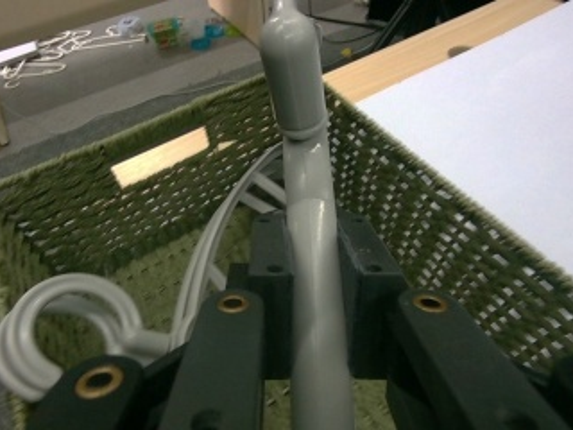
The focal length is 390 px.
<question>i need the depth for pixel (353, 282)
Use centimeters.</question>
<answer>8.3</answer>
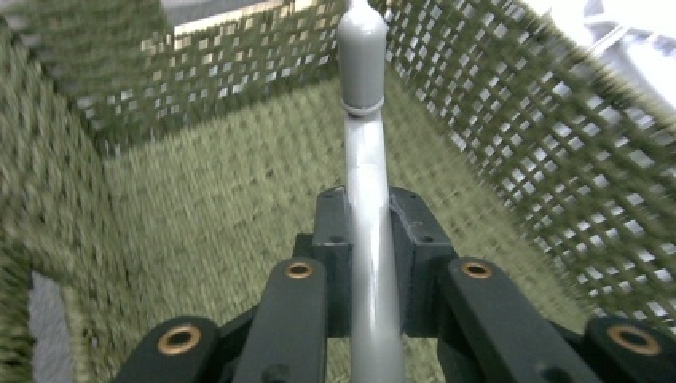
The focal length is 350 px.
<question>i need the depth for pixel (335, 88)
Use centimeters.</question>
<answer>29.9</answer>
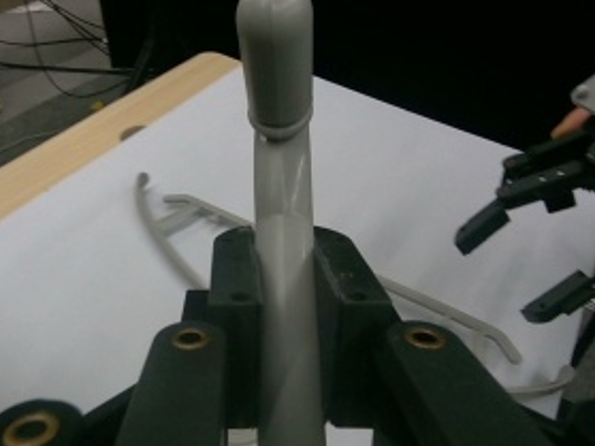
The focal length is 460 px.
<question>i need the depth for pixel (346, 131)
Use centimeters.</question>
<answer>59.0</answer>
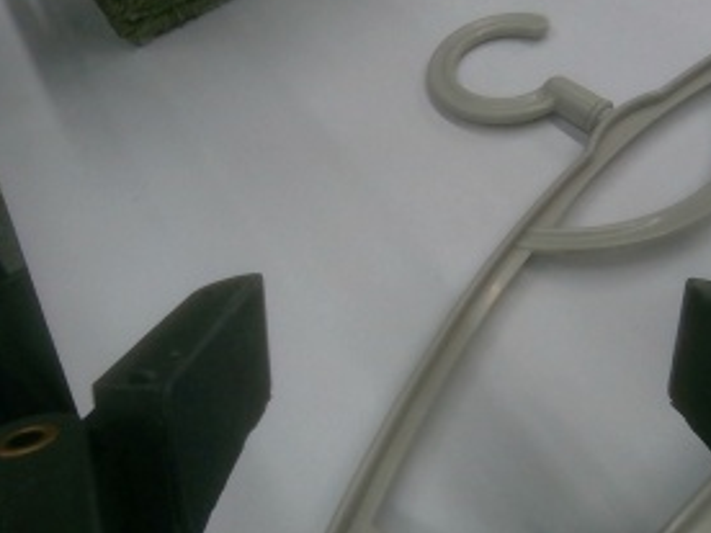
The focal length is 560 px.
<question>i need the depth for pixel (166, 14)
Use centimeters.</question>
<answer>28.1</answer>
